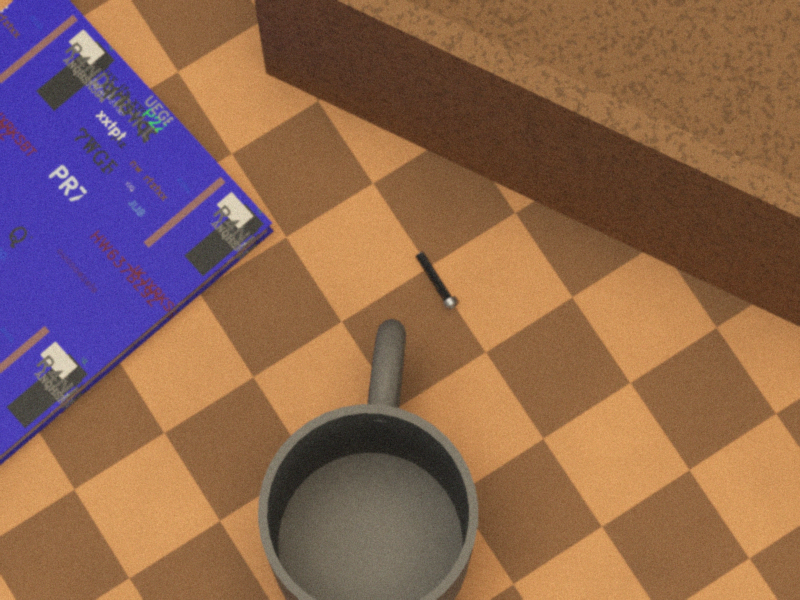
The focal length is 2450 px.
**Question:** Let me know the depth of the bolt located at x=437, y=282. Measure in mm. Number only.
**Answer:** 897

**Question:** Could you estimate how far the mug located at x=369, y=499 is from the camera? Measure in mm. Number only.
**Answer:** 880

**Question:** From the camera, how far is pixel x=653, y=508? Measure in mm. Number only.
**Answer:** 883

